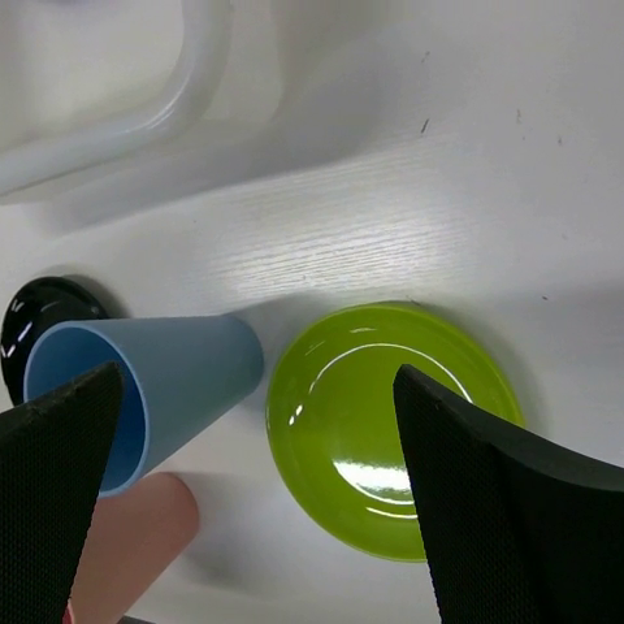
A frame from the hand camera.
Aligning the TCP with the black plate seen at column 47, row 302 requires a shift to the left.
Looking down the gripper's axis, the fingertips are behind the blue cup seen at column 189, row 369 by 6 centimetres.
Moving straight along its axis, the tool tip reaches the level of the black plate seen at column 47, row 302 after 19 centimetres.
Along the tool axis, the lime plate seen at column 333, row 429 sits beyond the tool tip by 7 centimetres.
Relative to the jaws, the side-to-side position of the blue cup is 4 centimetres to the left.
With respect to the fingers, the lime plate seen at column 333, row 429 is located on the right.
